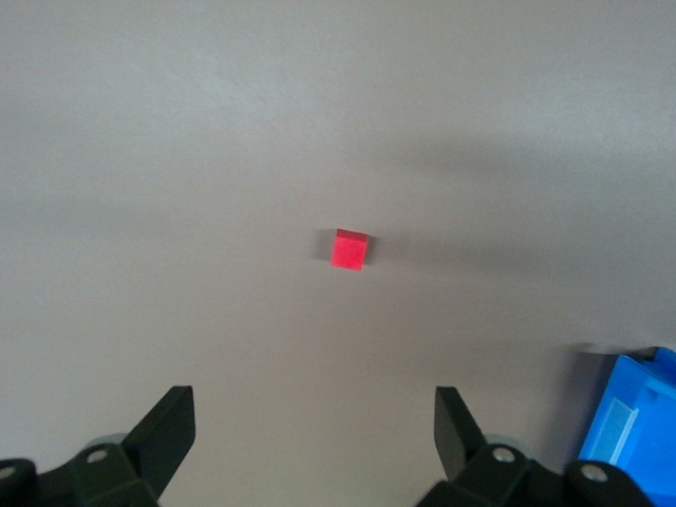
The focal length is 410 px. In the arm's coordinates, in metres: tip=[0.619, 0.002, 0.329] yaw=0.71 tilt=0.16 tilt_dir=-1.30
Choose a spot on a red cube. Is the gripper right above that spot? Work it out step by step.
Red cube: pixel (349, 249)
Going straight down, the gripper lands at: (349, 252)
Offset right in the picture ≈ -0.001 m
Offset up in the picture ≈ 0.003 m
Picture right, in the arm's axes = (cos(yaw), sin(yaw)) = (cos(0.71), sin(0.71)) = (0.758, 0.652)
Picture up, in the arm's axes = (-sin(yaw), cos(yaw)) = (-0.652, 0.758)
Move = offset right × picture right + offset up × picture up = -0.001 × (0.758, 0.652) + 0.003 × (-0.652, 0.758) = (-0.003, 0.002) m
New position = tip + move = (0.619, 0.002) + (-0.003, 0.002) = (0.616, 0.004) m
Length of the move = √((-0.003)² + 0.002²) = 0.004 m
Lined up (within 0.02 m)? 0.004 < 0.02, so yes
